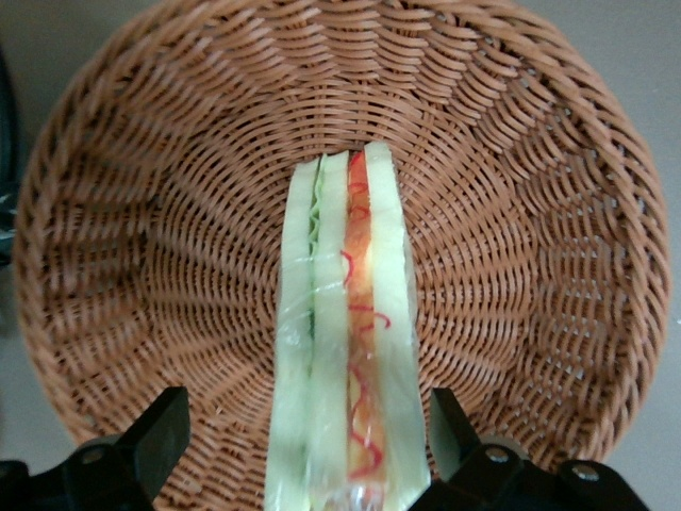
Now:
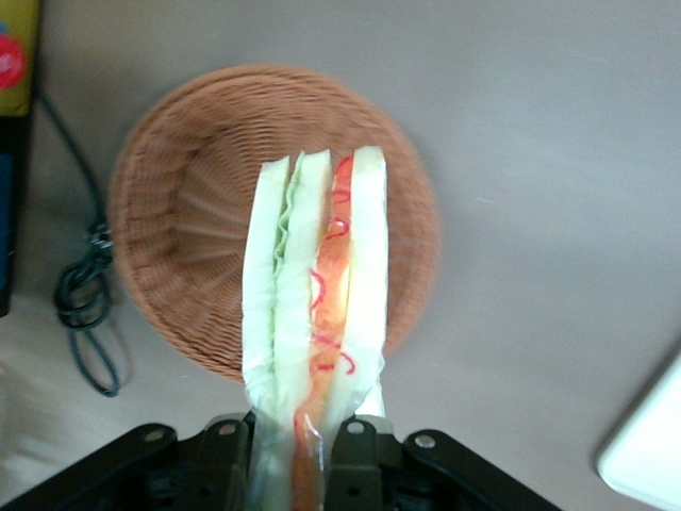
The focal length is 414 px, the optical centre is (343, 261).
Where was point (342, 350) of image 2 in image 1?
moved
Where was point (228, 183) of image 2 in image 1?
[279, 188]
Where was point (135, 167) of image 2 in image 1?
[112, 106]
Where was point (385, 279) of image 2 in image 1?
moved
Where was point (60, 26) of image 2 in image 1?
out of view
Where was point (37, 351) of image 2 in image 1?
out of view
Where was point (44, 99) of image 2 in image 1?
out of view
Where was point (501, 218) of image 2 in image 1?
out of view
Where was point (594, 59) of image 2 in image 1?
out of view
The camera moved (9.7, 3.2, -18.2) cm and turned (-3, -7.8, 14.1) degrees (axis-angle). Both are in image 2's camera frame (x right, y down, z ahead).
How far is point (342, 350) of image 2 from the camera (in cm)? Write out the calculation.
In image 1: it moved, so can't triangulate
Estimated depth ≈ 12.7 cm
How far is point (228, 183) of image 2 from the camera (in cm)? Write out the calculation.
In image 1: (279, 188)
Lens distortion: small
Without the rotation = (279, 188) rotated by (3, 7.8, -14.1) degrees = (317, 178)
Shift in x = 317 − 228 = 89 px
Pixels from centre = 317 − 343 = -26 px
Depth = (focal length × move right − pixels from centre × move ahead) / shift = (414 × 9.7 − (-26) × (-18.2)) / 89 = (4015.8 − 473.2) / 89 = 3542.6 / 89 = 39.8 cm
